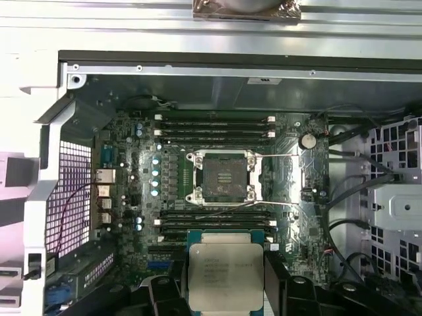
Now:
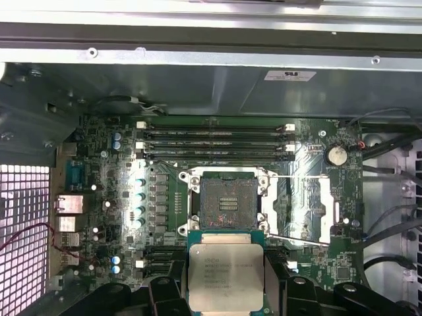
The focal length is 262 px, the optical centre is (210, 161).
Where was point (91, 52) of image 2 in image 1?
[139, 68]
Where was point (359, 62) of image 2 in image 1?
[302, 74]
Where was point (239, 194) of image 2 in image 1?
[233, 170]
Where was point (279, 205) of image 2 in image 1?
[263, 178]
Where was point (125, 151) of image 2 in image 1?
[145, 138]
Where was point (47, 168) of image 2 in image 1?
[89, 148]
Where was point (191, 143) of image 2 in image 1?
[196, 131]
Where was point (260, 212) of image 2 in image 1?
[248, 184]
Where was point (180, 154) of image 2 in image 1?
[188, 140]
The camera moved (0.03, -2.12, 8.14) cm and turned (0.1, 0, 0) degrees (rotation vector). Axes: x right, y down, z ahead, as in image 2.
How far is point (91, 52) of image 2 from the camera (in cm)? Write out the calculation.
In image 1: (139, 68)
Lens distortion: small
With the camera's turn undone = (139, 68) rotated by (-0.1, 0, 0) degrees = (139, 69)
Parallax in x = 139 - 91 = 48 px
Pixels from centre = 139 - 210 = -71 px
Depth = (focal length · move right - pixels from centre · move ahead) / parallax = (262 · 0.03 - (-71) · 8.14) / 48 = (7.86 - (-577.94)) / 48 = 585.8 / 48 = 12.2 cm
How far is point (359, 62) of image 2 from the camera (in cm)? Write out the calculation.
In image 1: (302, 74)
Lens distortion: small
With the camera's turn undone = (302, 74) rotated by (-0.1, 0, 0) degrees = (302, 75)
Parallax in x = 302 - 359 = -57 px
Pixels from centre = 302 - 210 = 92 px
Depth = (focal length · move right - pixels from centre · move ahead) / parallax = (262 · 0.03 - 92 · 8.14) / (-57) = (7.86 - 748.88) / (-57) = -741.02 / (-57) = 13.0 cm
